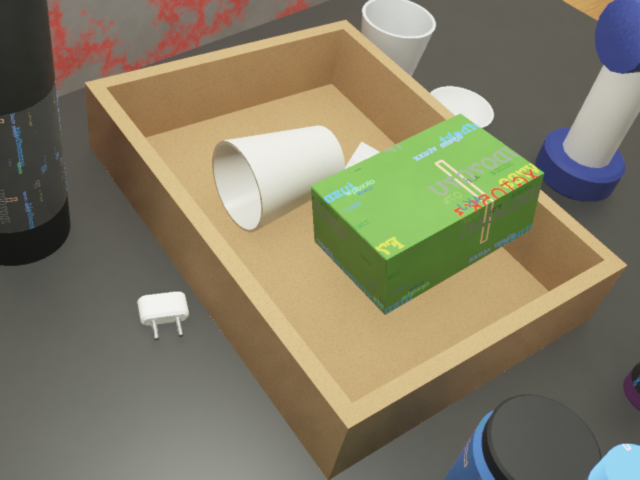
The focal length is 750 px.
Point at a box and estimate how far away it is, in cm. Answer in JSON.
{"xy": [424, 210], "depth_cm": 57.8}
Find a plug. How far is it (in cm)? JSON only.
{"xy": [163, 311], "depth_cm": 59.8}
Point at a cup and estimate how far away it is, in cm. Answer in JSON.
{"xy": [274, 173], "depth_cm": 63.8}
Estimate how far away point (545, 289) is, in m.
0.700
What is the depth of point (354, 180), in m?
0.605
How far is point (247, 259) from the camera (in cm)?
66.4
